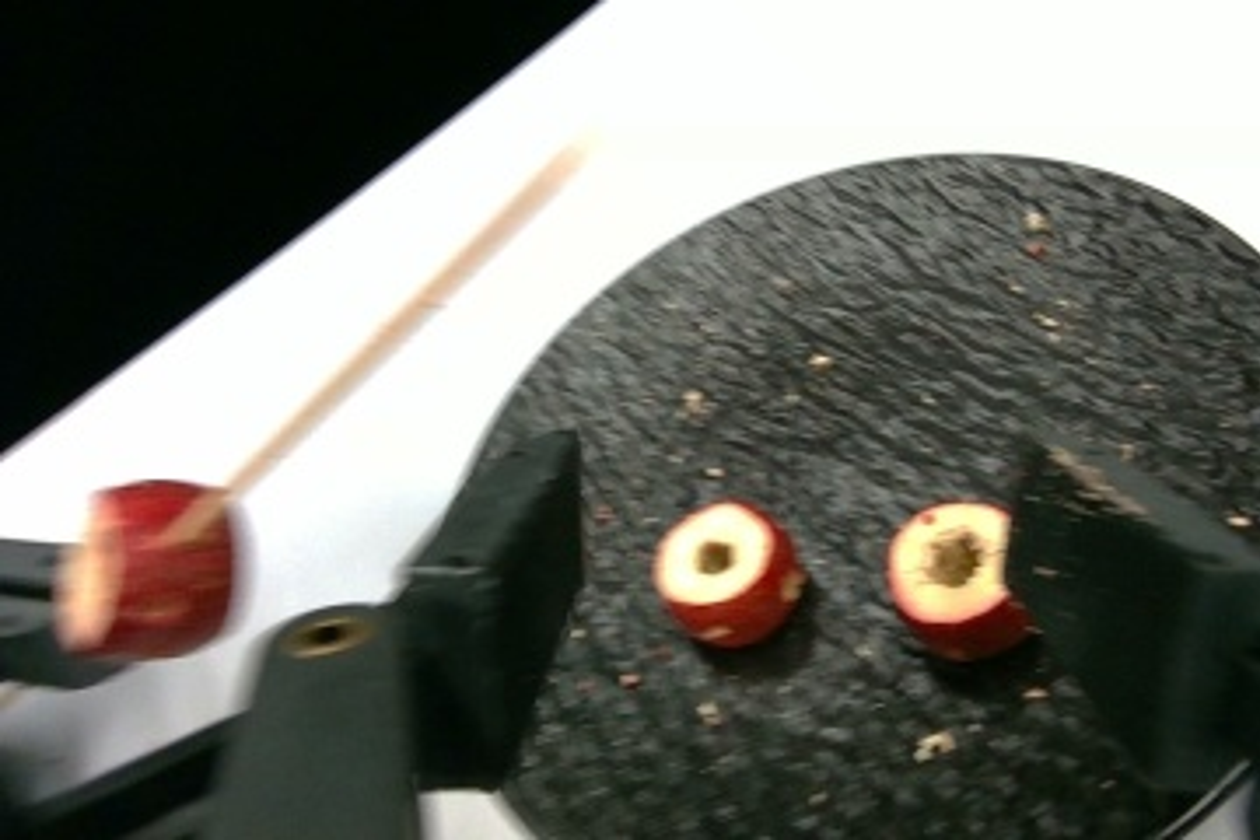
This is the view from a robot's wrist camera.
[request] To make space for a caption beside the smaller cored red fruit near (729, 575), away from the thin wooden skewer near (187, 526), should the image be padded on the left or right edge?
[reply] Right.
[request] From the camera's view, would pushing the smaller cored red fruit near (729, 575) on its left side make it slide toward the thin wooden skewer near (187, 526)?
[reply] No.
